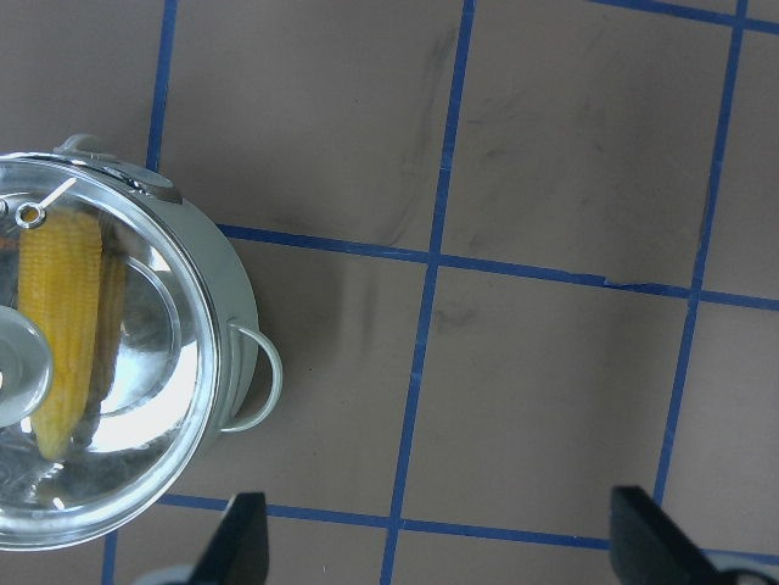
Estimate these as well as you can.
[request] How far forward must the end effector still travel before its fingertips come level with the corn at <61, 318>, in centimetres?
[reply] about 22.3 cm
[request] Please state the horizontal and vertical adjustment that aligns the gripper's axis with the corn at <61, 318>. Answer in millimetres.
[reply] 236 mm to the left; 20 mm up
